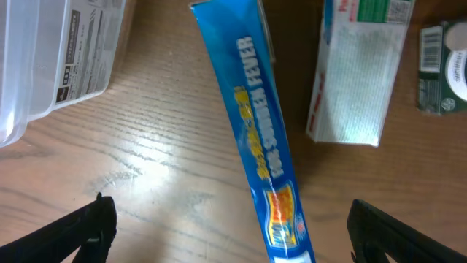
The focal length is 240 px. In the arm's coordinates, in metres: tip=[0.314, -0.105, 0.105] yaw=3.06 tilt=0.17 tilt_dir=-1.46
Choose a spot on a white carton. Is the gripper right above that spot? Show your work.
White carton: at (365, 24)
Going straight down, the gripper lands at: (236, 134)
Error right in the picture: about 0.082 m
Error up in the picture: about 0.086 m
Picture right, in the arm's axes = (cos(yaw), sin(yaw)) = (cos(3.06), sin(3.06)) = (-0.997, 0.082)
Picture up, in the arm's axes = (-sin(yaw), cos(yaw)) = (-0.082, -0.997)
Move = error right * picture right + error up * picture up = 0.082 * (-0.997, 0.082) + 0.086 * (-0.082, -0.997) = (-0.089, -0.079) m
Target = tip + move = (0.314, -0.105) + (-0.089, -0.079) = (0.225, -0.184) m
Length of the move = sqrt((-0.089)^2 + (-0.079)^2) = 0.119 m
Lined up (within 0.02 m)? 0.119 >= 0.02, so no
